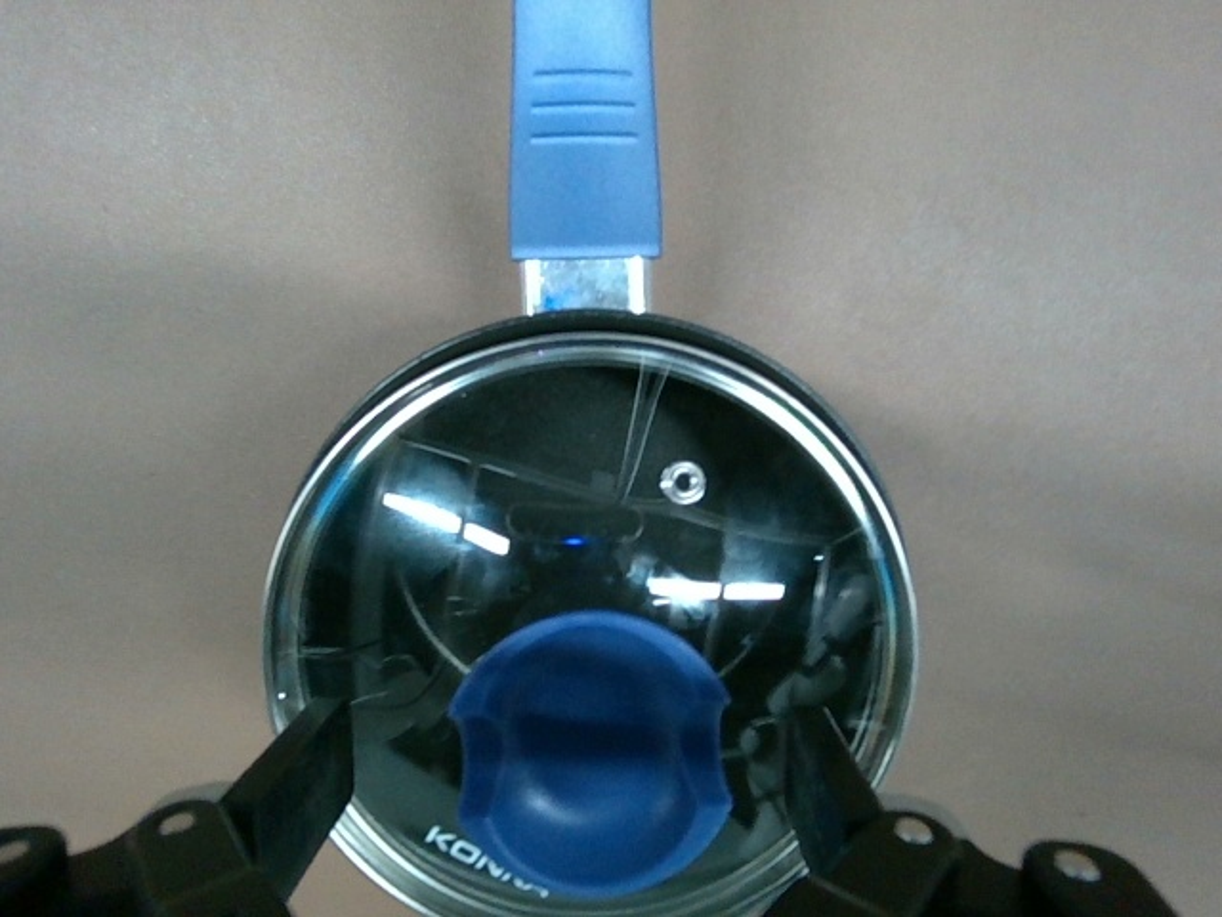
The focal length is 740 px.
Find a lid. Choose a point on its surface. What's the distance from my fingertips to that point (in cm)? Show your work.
Where the fingertips would meet: at (570, 746), depth ≈ 16.4 cm
Lid: at (562, 467), depth ≈ 18.2 cm
Ahead = object depth - fingertip depth = 18.2 - 16.4 = 1.8 cm
Right of the fingertips ≈ -0.3 cm
Down from the fingertips ≈ -6.2 cm
Distance = sqrt(ahead^2 + right^2 + down^2) = sqrt(1.8^2 + (-0.3)^2 + (-6.2)^2) = 6.5 cm
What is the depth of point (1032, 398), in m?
0.264
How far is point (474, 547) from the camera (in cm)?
18.6
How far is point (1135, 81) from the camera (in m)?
0.243
